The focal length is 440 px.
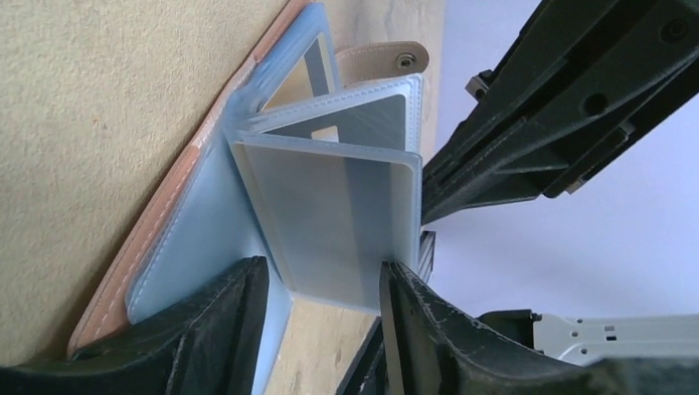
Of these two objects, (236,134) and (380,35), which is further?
(380,35)

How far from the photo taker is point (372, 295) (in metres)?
0.17

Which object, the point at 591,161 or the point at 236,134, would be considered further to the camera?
the point at 591,161

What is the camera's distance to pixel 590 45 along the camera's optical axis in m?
0.16

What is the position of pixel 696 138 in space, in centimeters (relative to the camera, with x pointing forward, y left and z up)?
(60.8, -48.6, 8.3)

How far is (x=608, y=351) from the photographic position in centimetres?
39.3

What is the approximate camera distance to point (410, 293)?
106mm

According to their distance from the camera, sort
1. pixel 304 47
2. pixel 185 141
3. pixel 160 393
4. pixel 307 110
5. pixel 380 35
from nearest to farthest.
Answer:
pixel 160 393
pixel 185 141
pixel 307 110
pixel 304 47
pixel 380 35

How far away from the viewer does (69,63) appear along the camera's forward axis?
0.273 ft

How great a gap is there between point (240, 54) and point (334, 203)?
57mm

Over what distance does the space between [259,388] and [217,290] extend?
0.291 ft

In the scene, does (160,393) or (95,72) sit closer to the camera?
(160,393)

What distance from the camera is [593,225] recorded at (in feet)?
2.21

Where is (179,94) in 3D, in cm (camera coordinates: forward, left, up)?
(11.4, 4.5, 2.7)

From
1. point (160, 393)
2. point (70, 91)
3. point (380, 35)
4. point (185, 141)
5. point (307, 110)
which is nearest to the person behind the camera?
point (160, 393)

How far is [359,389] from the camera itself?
0.35m

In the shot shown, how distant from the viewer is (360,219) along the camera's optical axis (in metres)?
0.14

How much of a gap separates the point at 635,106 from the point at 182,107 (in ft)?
0.54

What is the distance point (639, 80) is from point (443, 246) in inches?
24.50

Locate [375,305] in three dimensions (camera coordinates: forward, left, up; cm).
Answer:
(16.9, -1.0, -4.2)

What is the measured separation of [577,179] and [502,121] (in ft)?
0.20

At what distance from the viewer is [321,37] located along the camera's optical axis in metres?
0.20

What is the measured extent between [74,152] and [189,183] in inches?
1.38
